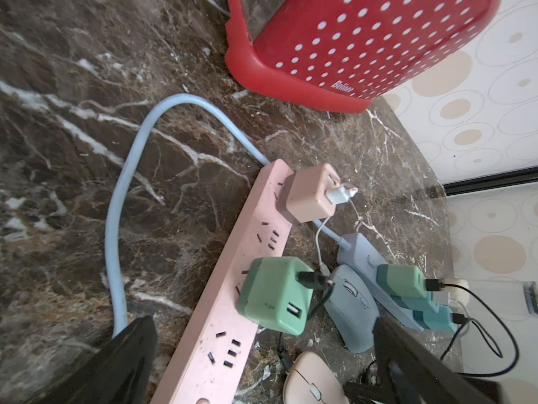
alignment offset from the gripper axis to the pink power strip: Left 0.04m; down 0.06m.
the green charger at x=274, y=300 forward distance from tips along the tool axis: 0.03m.
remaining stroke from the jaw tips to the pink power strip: 0.02m.
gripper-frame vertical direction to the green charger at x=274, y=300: Down.
